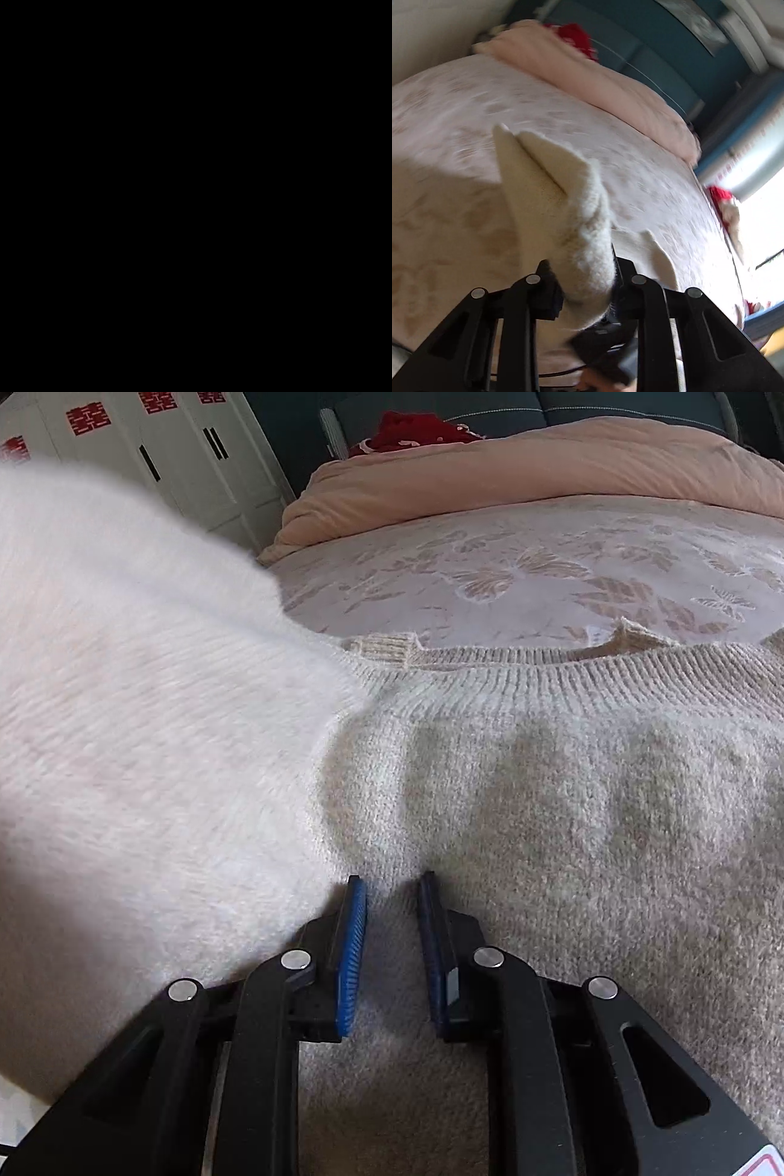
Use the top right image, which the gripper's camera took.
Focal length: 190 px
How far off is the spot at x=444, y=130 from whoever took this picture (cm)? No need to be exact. 29 centimetres
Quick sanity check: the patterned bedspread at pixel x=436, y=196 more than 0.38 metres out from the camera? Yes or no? no
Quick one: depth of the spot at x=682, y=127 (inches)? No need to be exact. 56 inches
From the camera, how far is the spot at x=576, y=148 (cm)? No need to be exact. 54 centimetres
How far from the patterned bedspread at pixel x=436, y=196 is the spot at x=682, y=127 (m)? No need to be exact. 1.73 metres
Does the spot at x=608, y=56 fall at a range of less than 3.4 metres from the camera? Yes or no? yes
